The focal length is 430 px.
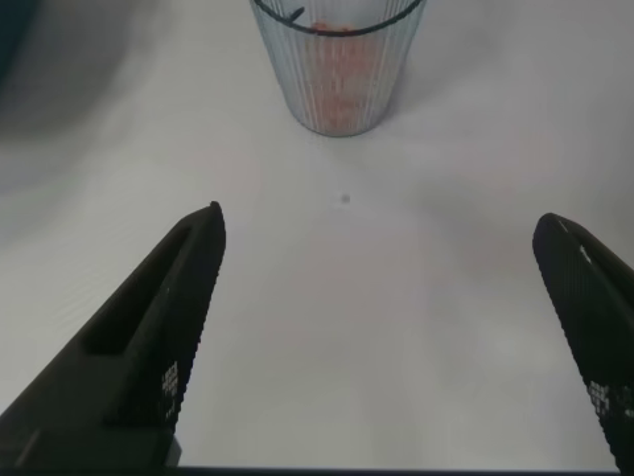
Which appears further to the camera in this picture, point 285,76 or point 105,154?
point 105,154

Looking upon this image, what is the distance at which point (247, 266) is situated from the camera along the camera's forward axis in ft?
0.861

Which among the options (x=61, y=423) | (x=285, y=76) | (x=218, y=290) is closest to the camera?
(x=61, y=423)

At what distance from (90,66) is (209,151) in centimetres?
10.4

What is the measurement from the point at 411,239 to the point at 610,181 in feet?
0.448

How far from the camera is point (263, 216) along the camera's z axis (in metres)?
0.269

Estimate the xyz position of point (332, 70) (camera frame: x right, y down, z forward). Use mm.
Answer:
(7, -77, 199)

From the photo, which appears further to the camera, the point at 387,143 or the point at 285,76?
the point at 387,143

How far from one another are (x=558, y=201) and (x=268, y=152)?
18.7cm

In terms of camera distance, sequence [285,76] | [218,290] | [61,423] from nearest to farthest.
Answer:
[61,423]
[285,76]
[218,290]

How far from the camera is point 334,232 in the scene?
0.867 ft

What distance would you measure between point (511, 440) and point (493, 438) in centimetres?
1.1

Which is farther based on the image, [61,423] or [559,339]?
[559,339]

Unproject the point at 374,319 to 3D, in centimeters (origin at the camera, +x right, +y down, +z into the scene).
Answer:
(3.4, 4.8, 25.2)

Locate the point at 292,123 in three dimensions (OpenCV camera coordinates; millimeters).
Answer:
(-15, -74, 282)

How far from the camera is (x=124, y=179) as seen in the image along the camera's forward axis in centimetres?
27.9

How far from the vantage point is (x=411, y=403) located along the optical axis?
0.240 metres

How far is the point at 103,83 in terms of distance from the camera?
0.295 metres

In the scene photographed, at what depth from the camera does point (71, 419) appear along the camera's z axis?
67mm

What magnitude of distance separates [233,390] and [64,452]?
193mm

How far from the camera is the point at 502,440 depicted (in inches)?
9.19

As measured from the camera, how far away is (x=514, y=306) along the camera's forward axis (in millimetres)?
249

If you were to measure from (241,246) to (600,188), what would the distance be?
9.08 inches
